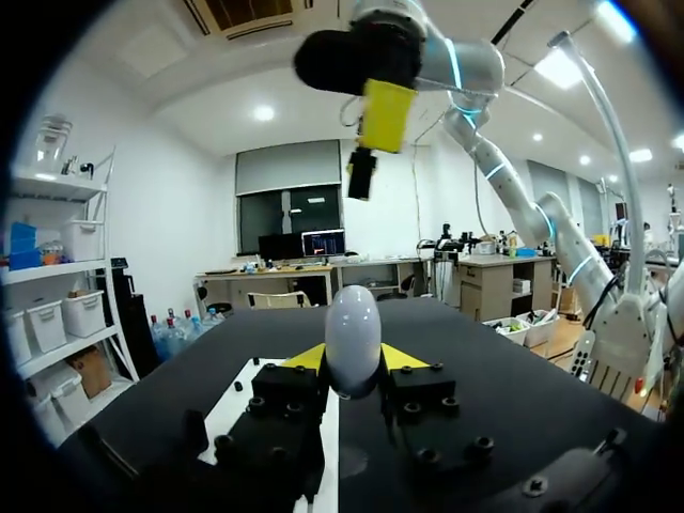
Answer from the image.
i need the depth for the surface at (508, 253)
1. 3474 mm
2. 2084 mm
2
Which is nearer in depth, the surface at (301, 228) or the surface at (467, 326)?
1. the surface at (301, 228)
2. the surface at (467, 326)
2
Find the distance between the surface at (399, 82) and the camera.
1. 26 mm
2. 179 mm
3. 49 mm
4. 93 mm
4
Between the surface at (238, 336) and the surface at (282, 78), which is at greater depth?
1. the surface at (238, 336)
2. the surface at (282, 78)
2
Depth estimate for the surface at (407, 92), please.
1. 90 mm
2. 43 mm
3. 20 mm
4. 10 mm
1
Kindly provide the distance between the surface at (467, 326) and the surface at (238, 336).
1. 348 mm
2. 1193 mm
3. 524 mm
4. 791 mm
3
